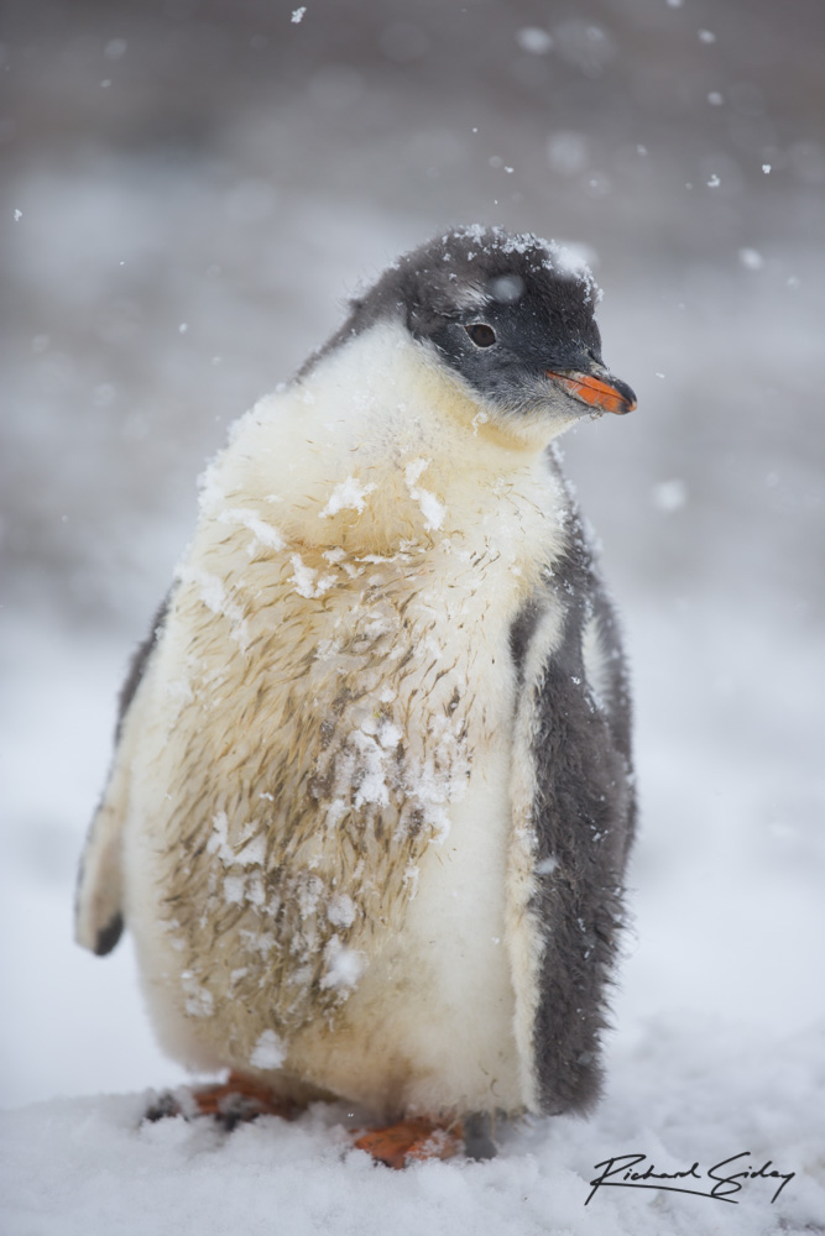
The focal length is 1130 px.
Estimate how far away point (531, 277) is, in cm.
57.3
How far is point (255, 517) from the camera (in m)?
0.597
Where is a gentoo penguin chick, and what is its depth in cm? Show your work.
Pixel: (388, 717)
Endpoints: (374, 1147), (455, 235)
Size in the image = sqrt((455 - 374)**2 + (1147 - 235)**2) = 916 px
Actual size ~ 48.0 cm
Depth = focal length * actual size / size in the image = 1130 * 48.0 / 916 = 59.2 cm
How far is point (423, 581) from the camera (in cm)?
58.0
